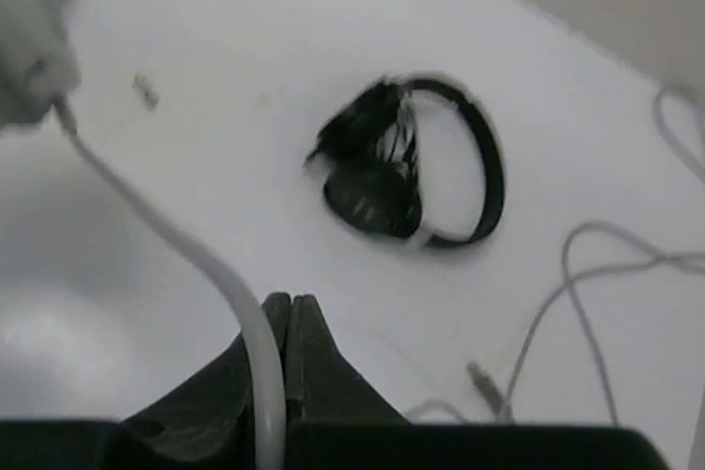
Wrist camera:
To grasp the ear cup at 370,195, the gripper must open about 77 millimeters.
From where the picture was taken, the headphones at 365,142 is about 516 millimeters away.
